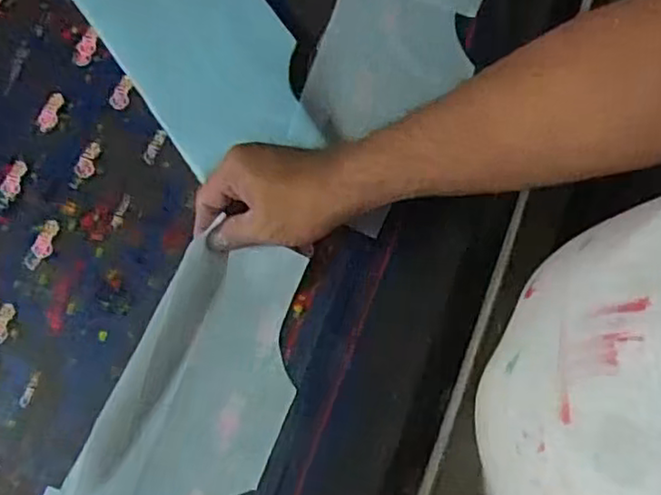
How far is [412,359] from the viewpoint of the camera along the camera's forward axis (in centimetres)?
54.7

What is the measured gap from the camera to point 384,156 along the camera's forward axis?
1.446 ft

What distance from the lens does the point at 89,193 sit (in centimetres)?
56.4

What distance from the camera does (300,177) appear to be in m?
0.451

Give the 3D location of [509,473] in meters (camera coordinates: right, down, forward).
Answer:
(0.100, 0.127, 0.358)

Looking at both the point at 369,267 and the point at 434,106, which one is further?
the point at 369,267

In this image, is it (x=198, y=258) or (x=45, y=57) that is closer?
(x=198, y=258)

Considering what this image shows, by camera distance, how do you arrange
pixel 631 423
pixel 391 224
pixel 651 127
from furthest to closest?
pixel 391 224 > pixel 651 127 > pixel 631 423

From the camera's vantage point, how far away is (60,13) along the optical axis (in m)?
0.624

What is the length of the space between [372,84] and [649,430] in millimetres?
395

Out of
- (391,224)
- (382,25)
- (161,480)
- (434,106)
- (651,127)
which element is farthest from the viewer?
(382,25)

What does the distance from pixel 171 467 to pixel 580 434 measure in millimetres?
309

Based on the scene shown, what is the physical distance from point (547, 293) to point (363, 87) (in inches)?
10.77

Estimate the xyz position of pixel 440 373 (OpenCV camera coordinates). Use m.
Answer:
(0.093, 0.107, 0.544)

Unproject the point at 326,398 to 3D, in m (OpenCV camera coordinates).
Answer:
(-0.003, 0.123, 0.527)

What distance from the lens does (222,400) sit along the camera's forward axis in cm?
50.4

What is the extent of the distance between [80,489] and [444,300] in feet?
1.044

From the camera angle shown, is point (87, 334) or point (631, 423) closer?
point (631, 423)

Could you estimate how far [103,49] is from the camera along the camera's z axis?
605 millimetres

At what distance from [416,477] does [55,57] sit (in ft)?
1.593

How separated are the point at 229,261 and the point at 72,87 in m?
0.230

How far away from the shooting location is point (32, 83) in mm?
600

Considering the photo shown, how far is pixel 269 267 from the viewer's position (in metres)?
0.527
